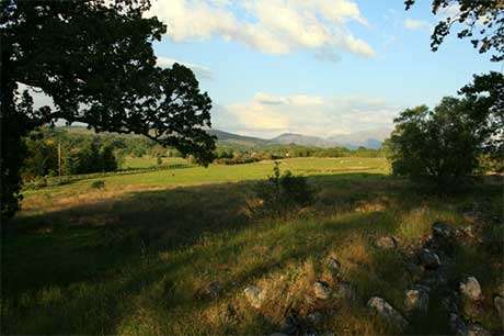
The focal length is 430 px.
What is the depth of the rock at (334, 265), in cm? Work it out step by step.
Edge pixels: (334, 257), (334, 272)
True span ≈ 27.2 cm
Span in the image = 272 - 257 = 15 px
Distance = focal length * true span / span in the image = 430 * 27.2 / 15 = 779.7 cm
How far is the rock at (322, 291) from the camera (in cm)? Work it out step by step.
Edge pixels: (321, 281), (321, 298)
True span ≈ 28.0 cm
Span in the image = 298 - 281 = 17 px
Distance = focal length * true span / span in the image = 430 * 28.0 / 17 = 708.2 cm
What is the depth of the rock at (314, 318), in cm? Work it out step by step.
Edge pixels: (307, 317), (322, 317)
True span ≈ 23.6 cm
Span in the image = 322 - 307 = 15 px
Distance = focal length * true span / span in the image = 430 * 23.6 / 15 = 676.5 cm
